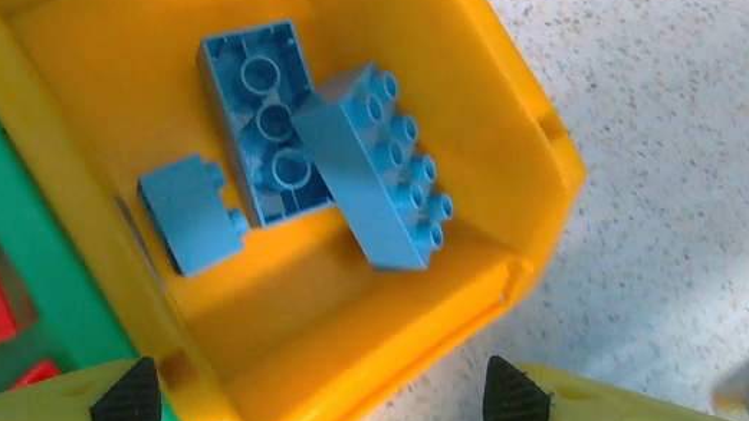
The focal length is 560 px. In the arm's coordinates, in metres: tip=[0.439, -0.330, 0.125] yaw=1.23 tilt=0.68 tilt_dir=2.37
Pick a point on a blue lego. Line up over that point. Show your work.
Blue lego: at (361, 142)
Going straight down, the gripper lands at: (227, 322)
Offset right in the picture: about 0.031 m
Offset up in the picture: about 0.056 m
Picture right, in the arm's axes = (cos(yaw), sin(yaw)) = (cos(1.23), sin(1.23)) = (0.334, 0.942)
Picture up, in the arm's axes = (-sin(yaw), cos(yaw)) = (-0.942, 0.334)
Move = offset right * picture right + offset up * picture up = 0.031 * (0.334, 0.942) + 0.056 * (-0.942, 0.334) = (-0.042, 0.048) m
New position = tip + move = (0.439, -0.330) + (-0.042, 0.048) = (0.397, -0.282) m
Length of the move = sqrt((-0.042)^2 + 0.048^2) = 0.064 m
Lined up before the move (within 0.02 m)? 0.064 >= 0.02, so no
